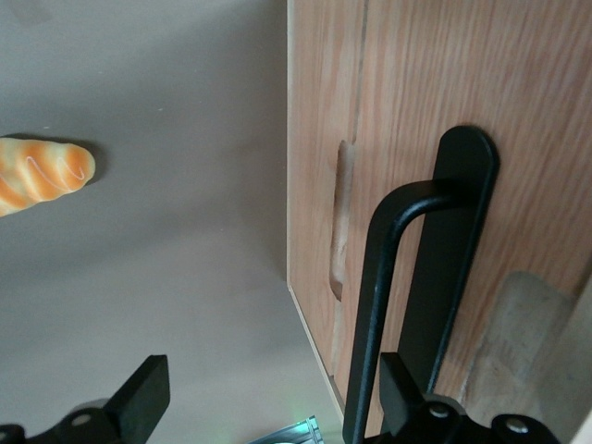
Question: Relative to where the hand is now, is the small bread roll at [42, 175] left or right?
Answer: Left

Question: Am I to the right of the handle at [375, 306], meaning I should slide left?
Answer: No

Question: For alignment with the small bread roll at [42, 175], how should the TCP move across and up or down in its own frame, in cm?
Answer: 20.4 centimeters to the left, 7.2 centimeters up

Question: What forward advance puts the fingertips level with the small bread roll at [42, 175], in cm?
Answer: Approx. 15.3 centimeters

